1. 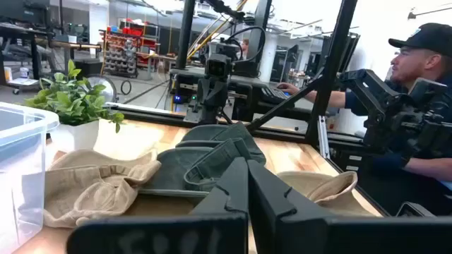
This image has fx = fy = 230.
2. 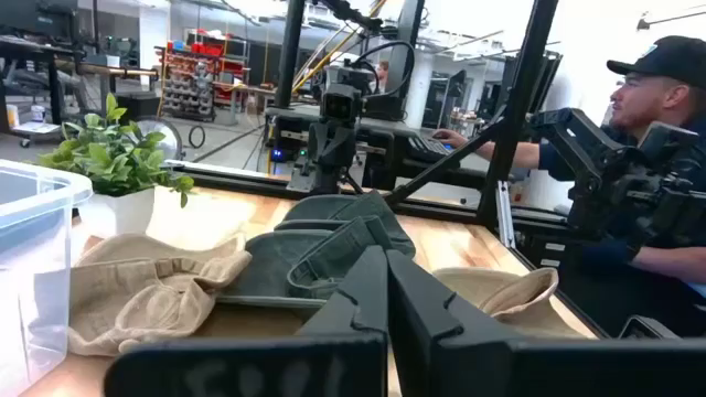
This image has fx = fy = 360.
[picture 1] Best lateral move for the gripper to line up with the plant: left.
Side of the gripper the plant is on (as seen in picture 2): left
